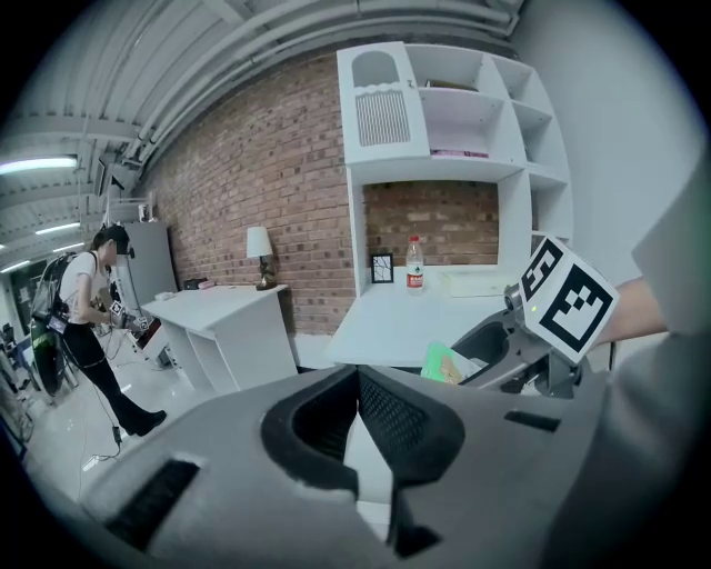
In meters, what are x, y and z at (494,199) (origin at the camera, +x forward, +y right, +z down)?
(0.701, 0.759, -0.464)

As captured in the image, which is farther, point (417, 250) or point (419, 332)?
point (417, 250)

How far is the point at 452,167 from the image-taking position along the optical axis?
1.759 ft

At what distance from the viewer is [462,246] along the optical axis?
0.809 metres

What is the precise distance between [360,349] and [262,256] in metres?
0.911

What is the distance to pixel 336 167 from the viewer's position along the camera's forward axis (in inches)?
32.53

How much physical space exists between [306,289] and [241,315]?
17.16 inches

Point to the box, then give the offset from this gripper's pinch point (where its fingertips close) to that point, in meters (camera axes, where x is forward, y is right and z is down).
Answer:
(448, 362), offset (0.072, 0.107, 0.044)

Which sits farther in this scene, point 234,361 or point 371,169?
point 234,361

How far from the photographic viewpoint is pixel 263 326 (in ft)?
2.816

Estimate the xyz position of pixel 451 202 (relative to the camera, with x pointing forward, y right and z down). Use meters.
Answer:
(0.761, 0.504, -0.429)

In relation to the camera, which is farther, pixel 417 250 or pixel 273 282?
pixel 273 282

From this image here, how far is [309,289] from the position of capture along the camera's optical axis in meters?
1.059

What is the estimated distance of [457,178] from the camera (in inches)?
25.62

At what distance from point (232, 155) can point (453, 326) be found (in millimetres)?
1679

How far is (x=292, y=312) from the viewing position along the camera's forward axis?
1.137 metres

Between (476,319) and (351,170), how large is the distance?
652 mm

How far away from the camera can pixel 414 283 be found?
2.024 feet
